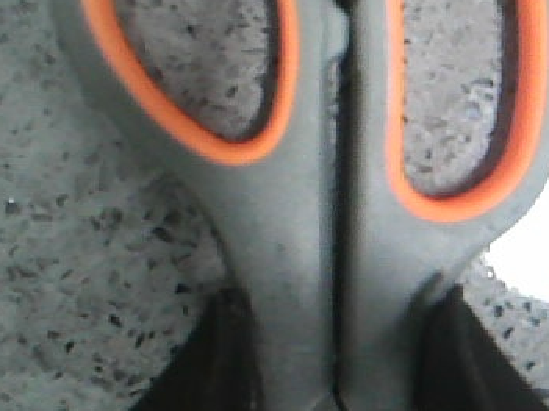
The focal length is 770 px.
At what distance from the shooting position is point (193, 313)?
0.131 metres

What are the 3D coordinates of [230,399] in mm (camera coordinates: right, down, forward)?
(-5, 22, 91)

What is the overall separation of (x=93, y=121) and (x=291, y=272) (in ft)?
0.139

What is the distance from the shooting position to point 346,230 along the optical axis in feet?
0.375

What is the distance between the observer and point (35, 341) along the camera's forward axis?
0.439 feet

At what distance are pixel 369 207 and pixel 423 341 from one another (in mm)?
21

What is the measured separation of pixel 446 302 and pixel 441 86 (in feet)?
0.116

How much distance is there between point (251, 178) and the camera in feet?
0.373

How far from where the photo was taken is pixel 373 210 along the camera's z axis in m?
0.113

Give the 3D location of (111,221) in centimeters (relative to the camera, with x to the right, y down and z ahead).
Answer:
(-2.7, 0.2, 13.0)

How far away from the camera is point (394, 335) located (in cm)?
11.6

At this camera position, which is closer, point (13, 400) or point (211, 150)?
point (211, 150)

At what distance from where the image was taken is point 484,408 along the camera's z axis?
8.4 centimetres

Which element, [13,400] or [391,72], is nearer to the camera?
[391,72]

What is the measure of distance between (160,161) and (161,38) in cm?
2.3

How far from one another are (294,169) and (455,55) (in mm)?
34

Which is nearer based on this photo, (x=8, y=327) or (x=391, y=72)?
(x=391, y=72)

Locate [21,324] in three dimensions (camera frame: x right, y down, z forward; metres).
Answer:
(-0.041, 0.019, 0.134)

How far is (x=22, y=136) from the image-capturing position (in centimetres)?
13.0

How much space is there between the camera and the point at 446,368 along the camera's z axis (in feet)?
0.315
